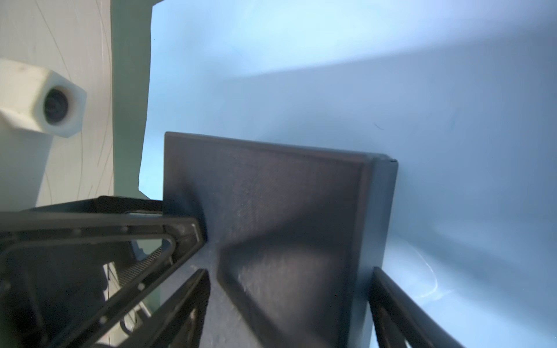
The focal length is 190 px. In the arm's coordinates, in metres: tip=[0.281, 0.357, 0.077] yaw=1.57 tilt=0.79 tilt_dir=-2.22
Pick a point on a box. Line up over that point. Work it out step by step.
Box: pixel (271, 187)
Spot straight below the gripper: (282, 279)
Gap right in the picture: about 0.003 m
Gap up in the picture: about 0.043 m
Picture right, in the arm's axes = (cos(yaw), sin(yaw)) = (cos(1.57), sin(1.57)) = (0.001, 1.000)
Picture up, in the arm's axes = (-sin(yaw), cos(yaw)) = (-1.000, 0.001)
Move = gap right * picture right + gap up * picture up = 0.003 * (0.001, 1.000) + 0.043 * (-1.000, 0.001) = (-0.043, 0.003) m
Goal = tip + move = (0.281, 0.357) + (-0.043, 0.003) = (0.238, 0.360) m
Length of the move = sqrt((-0.043)^2 + 0.003^2) = 0.043 m
Lined up to begin with (within 0.02 m)? 0.043 >= 0.02, so no
